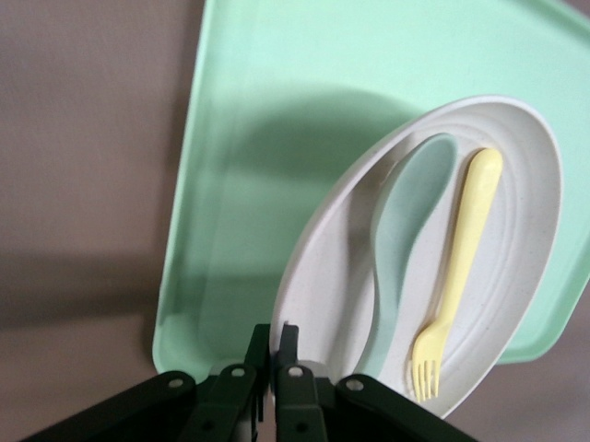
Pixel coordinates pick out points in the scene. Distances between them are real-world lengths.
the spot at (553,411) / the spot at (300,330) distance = 44.9 cm
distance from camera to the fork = 18.0 cm
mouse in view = no
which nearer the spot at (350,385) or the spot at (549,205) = the spot at (350,385)
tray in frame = yes
